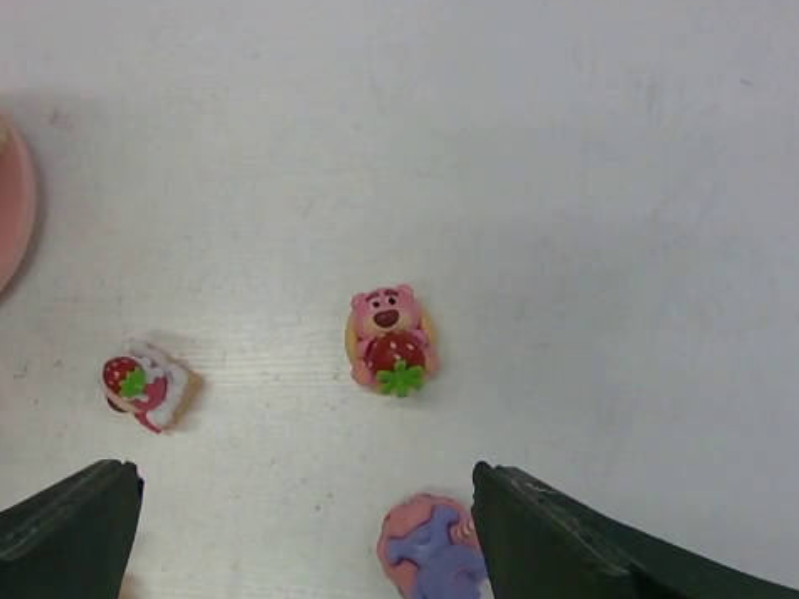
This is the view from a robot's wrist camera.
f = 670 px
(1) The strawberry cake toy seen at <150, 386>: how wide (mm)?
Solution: around 40 millimeters
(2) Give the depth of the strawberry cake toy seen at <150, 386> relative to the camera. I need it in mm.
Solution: around 366 millimeters
